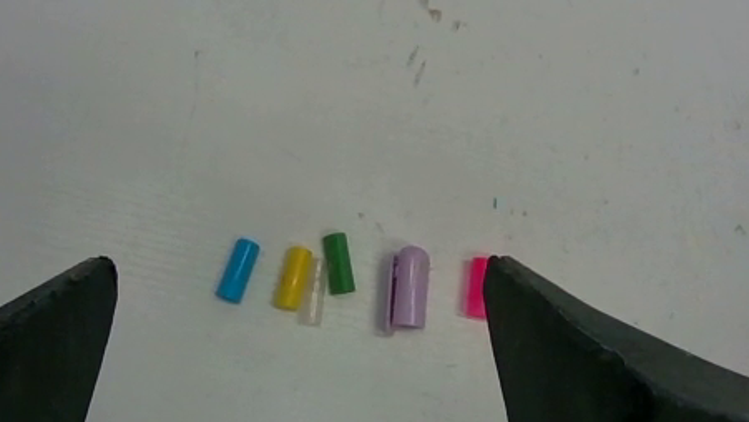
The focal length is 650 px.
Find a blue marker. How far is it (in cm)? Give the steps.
Position in the image: (243, 256)
Opposite edges: (226, 301), (250, 241)
Span in the image = √((250 - 226)² + (301 - 241)²) = 65 px
True span ≈ 3.1 cm
Distance = focal length · true span / span in the image = 650 · 3.1 / 65 = 31.0 cm
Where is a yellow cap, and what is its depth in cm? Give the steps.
Position in the image: (294, 281)
Opposite edges: (287, 310), (304, 248)
Span in the image = √((304 - 287)² + (310 - 248)²) = 64 px
True span ≈ 3.2 cm
Distance = focal length · true span / span in the image = 650 · 3.2 / 64 = 32.5 cm
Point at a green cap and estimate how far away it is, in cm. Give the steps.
Position in the image: (336, 243)
Opposite edges: (334, 233), (342, 292)
Span in the image = √((342 - 334)² + (292 - 233)²) = 60 px
True span ≈ 3.0 cm
Distance = focal length · true span / span in the image = 650 · 3.0 / 60 = 32.5 cm
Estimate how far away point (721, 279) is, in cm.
37.6
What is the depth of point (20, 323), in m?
0.101
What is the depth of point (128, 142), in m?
0.330
